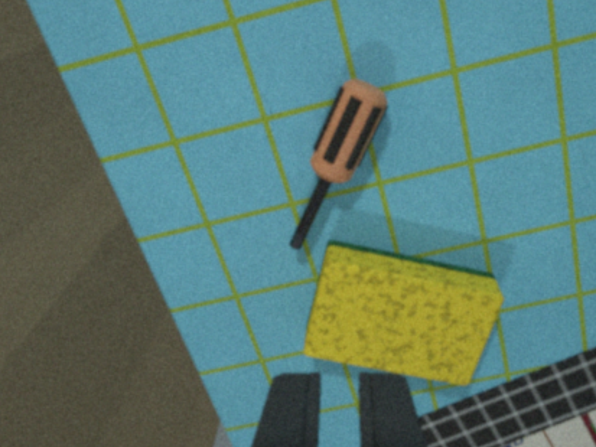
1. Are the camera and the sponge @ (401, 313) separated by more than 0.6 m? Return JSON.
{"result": false}
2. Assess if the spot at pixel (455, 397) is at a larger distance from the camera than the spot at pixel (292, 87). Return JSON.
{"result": true}
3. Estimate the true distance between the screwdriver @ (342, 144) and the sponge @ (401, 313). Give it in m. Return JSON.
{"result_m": 0.098}
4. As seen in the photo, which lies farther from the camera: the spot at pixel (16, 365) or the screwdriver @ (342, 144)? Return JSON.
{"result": "spot at pixel (16, 365)"}
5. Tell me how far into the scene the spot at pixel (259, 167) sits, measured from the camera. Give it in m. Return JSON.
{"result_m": 0.304}
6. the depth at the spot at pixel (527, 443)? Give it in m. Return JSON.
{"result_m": 0.374}
